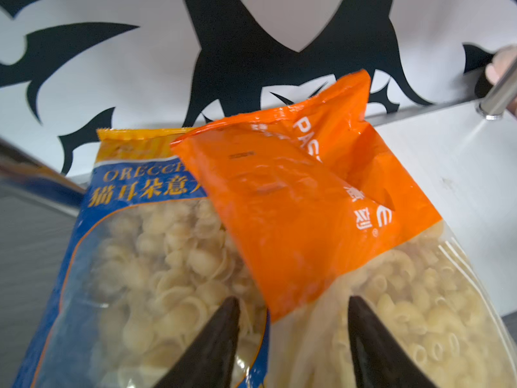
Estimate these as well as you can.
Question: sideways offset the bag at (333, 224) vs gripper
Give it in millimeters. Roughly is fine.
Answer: 26 millimetres right

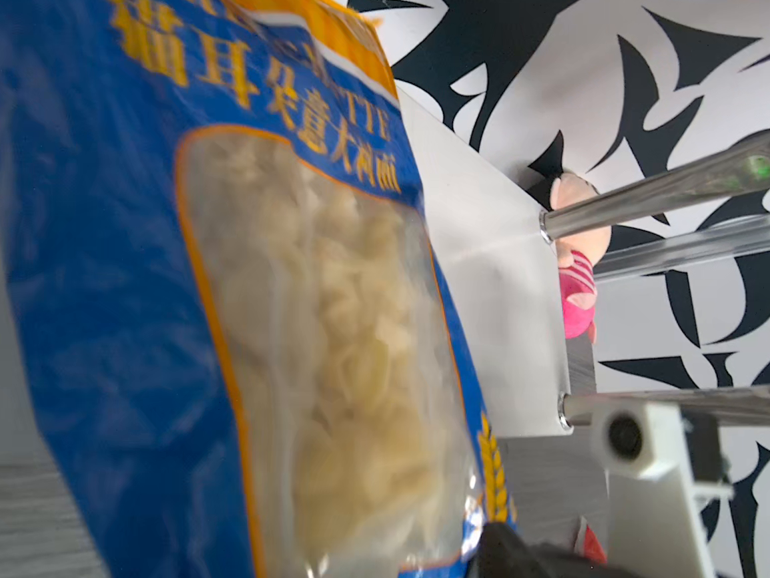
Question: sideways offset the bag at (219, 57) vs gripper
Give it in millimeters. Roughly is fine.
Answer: 32 millimetres left

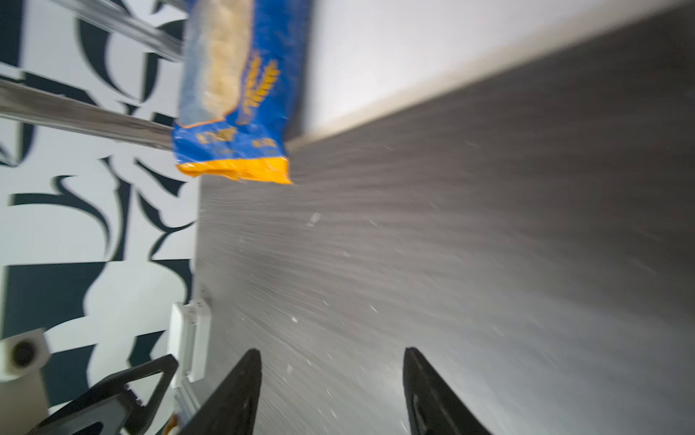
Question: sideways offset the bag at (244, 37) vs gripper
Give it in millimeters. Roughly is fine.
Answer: 65 millimetres left

